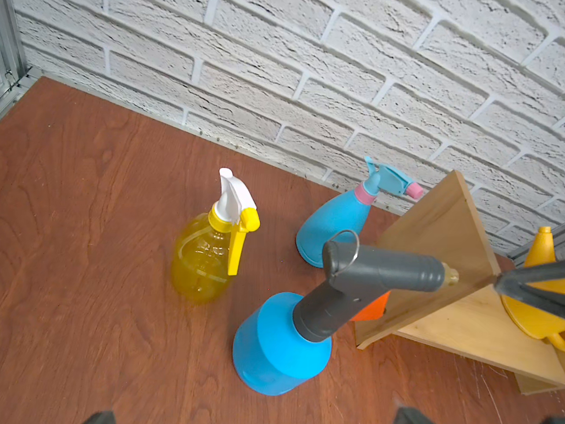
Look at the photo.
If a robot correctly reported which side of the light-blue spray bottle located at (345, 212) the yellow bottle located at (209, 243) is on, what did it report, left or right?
left
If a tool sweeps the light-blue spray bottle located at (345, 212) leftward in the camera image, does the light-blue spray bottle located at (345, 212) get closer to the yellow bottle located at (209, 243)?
yes
